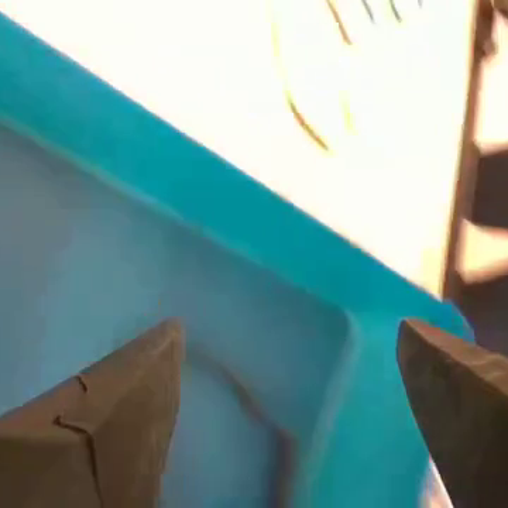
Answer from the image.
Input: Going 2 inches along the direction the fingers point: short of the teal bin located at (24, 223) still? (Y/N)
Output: Y
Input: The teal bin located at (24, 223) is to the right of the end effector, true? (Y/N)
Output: N
